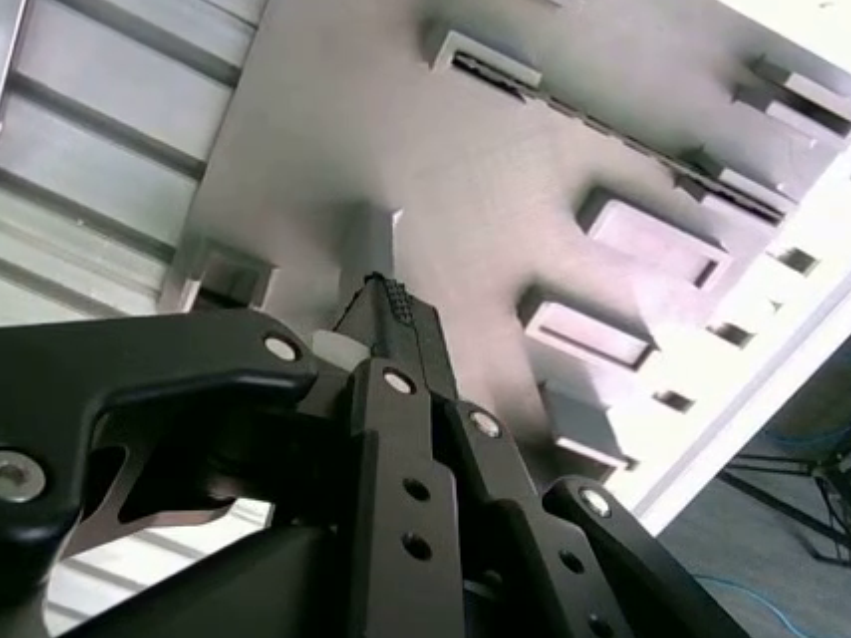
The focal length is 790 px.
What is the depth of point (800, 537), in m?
1.497
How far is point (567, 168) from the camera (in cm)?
30.3
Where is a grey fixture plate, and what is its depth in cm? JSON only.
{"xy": [341, 122], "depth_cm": 29.8}
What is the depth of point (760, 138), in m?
0.293
